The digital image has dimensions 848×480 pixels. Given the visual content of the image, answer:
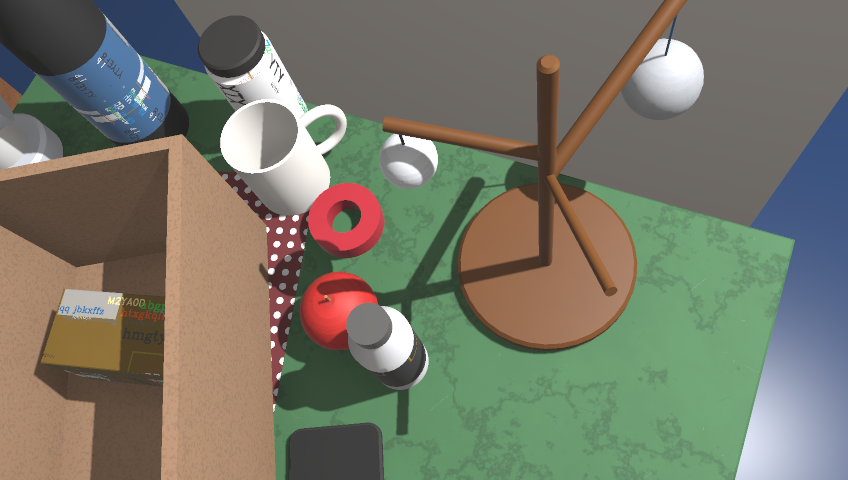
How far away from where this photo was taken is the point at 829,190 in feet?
4.578

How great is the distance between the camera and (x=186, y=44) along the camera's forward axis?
1.794 m

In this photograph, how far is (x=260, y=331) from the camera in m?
0.600

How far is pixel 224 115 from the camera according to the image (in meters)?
0.720

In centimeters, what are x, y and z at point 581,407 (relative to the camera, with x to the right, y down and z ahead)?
(12.5, 13.3, 56.0)

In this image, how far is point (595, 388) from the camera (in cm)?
56.4

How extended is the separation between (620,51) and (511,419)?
378 mm

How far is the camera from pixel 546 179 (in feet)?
1.437

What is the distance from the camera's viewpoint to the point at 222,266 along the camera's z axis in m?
0.541

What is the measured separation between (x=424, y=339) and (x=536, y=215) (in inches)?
5.70

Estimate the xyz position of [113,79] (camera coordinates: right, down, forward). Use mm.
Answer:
(-268, -138, 606)

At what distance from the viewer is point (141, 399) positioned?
616 mm

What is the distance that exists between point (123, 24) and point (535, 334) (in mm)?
1683

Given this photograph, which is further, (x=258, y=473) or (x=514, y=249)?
(x=514, y=249)

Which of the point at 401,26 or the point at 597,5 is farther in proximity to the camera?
the point at 401,26

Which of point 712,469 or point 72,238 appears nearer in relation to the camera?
point 712,469

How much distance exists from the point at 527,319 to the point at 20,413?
41.8 cm
